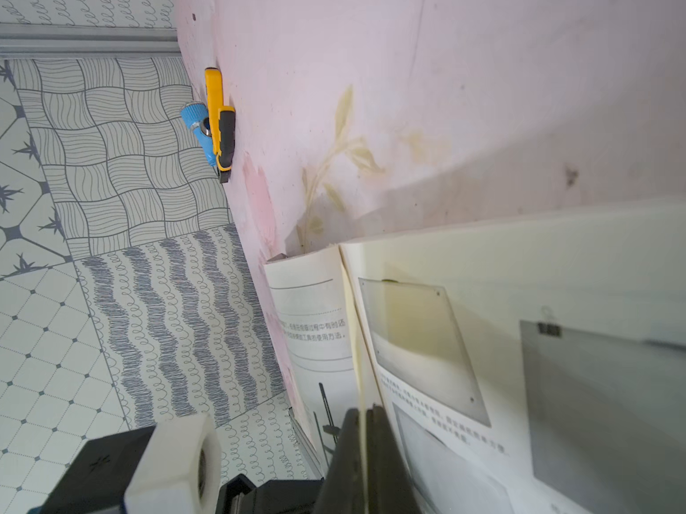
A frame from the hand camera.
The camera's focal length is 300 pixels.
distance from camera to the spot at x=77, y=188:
53 cm
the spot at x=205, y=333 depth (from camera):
60 cm
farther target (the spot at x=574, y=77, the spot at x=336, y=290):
The spot at x=336, y=290
